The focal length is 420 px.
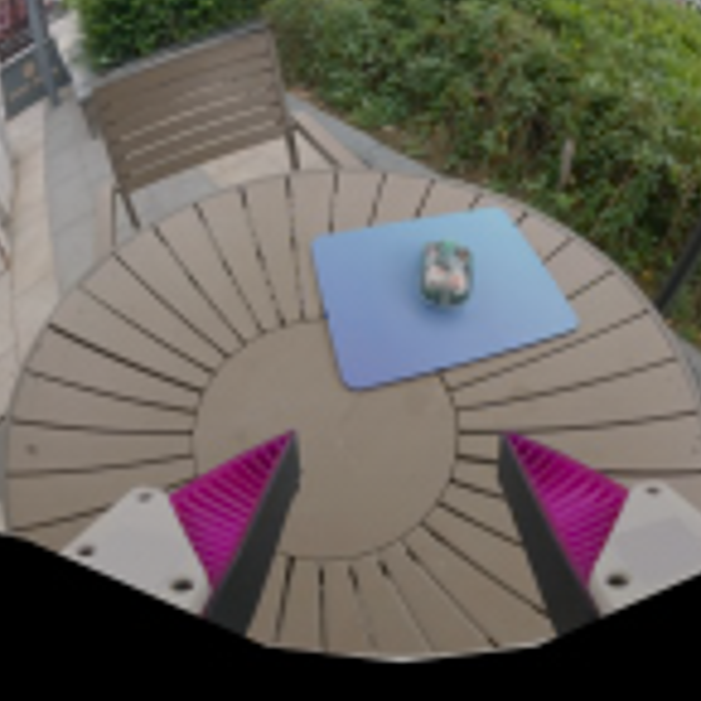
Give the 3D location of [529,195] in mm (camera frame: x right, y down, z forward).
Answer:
(743, -633, 1567)

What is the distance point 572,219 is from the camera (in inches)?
57.46

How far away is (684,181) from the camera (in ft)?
3.219

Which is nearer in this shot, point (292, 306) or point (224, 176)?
point (292, 306)

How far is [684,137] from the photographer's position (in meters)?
0.934

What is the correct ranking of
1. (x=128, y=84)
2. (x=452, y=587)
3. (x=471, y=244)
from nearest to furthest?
1. (x=452, y=587)
2. (x=471, y=244)
3. (x=128, y=84)

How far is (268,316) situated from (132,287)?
19.9cm

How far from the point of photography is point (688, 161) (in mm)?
954

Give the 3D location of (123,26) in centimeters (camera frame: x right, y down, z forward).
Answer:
(-177.2, -217.8, 200.8)

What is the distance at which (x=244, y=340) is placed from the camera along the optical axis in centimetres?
43.9

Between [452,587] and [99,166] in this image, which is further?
[99,166]

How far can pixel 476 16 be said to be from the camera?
1.416m

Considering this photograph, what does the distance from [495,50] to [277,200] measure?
1.572m

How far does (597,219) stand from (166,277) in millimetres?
1526

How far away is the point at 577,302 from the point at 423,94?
1.865m

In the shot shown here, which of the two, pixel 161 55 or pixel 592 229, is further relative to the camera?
pixel 161 55

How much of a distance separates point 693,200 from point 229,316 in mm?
1472

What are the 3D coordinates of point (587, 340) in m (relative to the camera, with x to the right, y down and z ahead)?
(0.252, -0.003, 0.404)

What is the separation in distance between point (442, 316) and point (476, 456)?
0.500ft

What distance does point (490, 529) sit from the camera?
31.7cm

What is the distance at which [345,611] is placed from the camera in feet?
0.954

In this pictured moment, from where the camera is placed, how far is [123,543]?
3.34 inches

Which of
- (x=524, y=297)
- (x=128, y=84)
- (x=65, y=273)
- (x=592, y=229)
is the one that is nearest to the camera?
(x=524, y=297)
